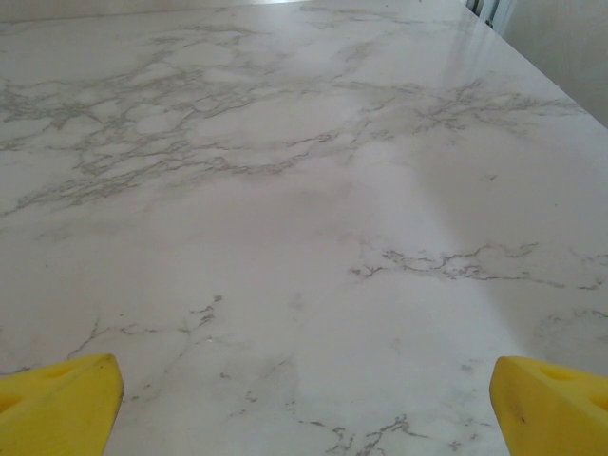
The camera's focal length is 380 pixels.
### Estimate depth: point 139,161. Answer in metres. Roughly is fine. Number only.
0.23

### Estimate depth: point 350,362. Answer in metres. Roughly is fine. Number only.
0.15

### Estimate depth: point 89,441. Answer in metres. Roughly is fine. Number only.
0.08

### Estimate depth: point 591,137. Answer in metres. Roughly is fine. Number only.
0.25

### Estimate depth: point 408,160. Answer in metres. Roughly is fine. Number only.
0.23

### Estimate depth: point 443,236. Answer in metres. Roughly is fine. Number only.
0.20

